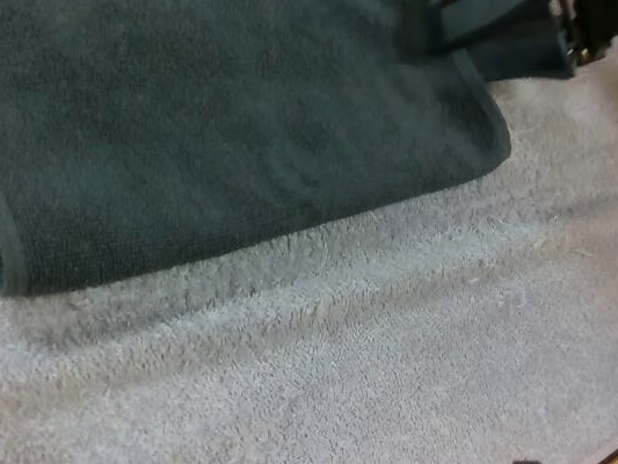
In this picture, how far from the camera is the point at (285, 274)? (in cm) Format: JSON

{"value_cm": 36.0}

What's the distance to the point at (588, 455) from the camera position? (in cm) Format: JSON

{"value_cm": 43.7}

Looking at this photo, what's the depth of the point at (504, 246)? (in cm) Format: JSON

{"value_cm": 44.9}

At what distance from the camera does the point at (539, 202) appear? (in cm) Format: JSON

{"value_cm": 47.8}

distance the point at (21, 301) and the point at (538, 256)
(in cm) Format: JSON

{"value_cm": 31.8}

